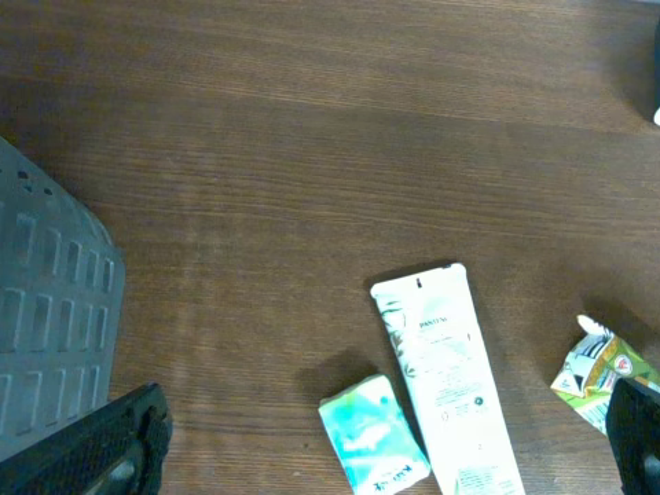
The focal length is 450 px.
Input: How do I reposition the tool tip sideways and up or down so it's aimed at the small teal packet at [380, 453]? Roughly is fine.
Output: Left 1 centimetre / down 18 centimetres
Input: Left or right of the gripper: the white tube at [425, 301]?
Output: Right
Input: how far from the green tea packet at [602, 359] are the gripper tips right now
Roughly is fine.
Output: 29 centimetres
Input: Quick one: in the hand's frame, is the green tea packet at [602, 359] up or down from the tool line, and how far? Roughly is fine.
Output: Down 15 centimetres
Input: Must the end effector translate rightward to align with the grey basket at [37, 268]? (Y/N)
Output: N
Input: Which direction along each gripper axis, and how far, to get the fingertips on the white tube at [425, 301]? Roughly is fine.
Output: Right 2 centimetres / down 11 centimetres / forward 21 centimetres
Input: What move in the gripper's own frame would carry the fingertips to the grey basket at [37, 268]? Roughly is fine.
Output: Left 17 centimetres / down 3 centimetres / forward 12 centimetres
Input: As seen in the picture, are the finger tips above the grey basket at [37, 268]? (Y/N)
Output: N
